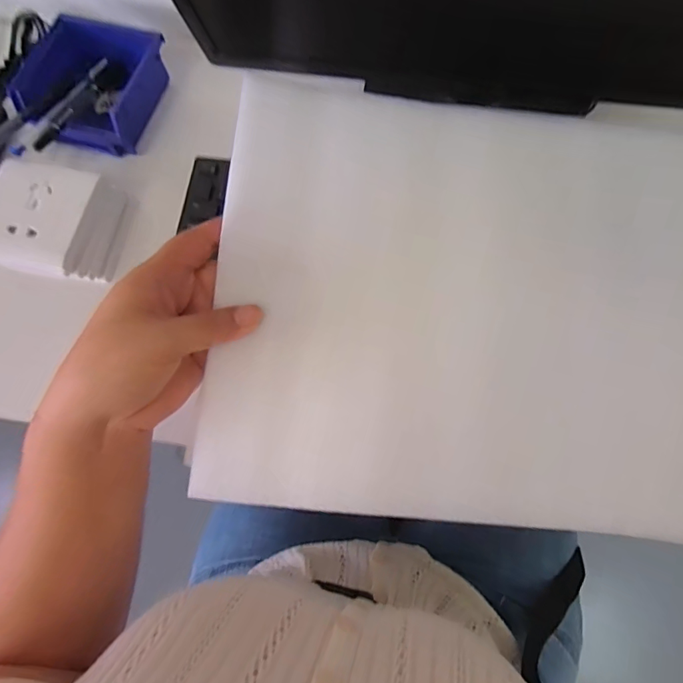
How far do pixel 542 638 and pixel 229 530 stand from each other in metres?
0.344

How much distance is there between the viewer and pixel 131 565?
33.0 cm

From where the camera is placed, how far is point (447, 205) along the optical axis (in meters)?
0.283

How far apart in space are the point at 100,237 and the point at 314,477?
28.6 centimetres

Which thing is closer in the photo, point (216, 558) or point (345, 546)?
point (345, 546)

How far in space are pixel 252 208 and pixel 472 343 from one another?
0.157 m

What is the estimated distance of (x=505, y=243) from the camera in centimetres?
27.8

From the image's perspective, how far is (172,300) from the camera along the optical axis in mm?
269

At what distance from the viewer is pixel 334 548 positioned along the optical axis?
0.469m

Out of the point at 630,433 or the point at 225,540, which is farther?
the point at 225,540

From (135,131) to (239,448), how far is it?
0.345 m

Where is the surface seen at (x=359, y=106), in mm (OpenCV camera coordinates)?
(13, -154, 296)

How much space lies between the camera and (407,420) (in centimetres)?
27.7

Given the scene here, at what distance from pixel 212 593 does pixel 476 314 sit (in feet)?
0.754

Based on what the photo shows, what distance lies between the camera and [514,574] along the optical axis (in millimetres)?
469

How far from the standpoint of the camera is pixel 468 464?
0.274 m

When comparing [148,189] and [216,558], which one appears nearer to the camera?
[148,189]

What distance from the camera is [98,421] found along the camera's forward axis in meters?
0.259

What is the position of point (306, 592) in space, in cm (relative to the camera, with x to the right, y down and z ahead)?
(-2.1, 15.7, 29.0)

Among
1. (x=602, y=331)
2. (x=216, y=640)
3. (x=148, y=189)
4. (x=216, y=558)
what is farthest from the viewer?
(x=216, y=558)

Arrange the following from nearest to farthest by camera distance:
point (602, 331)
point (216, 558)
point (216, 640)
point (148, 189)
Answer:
point (216, 640)
point (602, 331)
point (148, 189)
point (216, 558)

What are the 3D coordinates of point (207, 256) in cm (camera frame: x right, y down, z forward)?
(-8.2, -5.3, 29.0)

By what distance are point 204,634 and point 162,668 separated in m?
0.024
